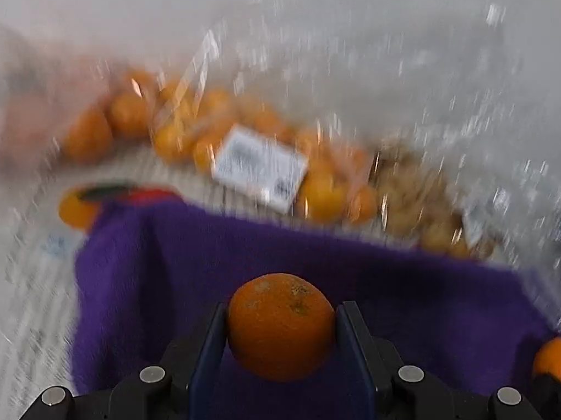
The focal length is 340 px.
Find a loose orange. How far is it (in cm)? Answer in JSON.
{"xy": [80, 208], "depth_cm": 19.4}
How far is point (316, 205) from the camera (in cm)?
22.5
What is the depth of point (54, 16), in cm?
22.0
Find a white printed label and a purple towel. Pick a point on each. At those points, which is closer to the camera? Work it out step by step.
White printed label: at (260, 167), depth ~ 22.8 cm
Purple towel: at (286, 249), depth ~ 18.2 cm
Compare the depths: 18.2 < 22.8
Closer: purple towel
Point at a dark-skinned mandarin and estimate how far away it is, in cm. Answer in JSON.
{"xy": [281, 326], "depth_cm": 10.7}
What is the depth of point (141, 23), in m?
0.243
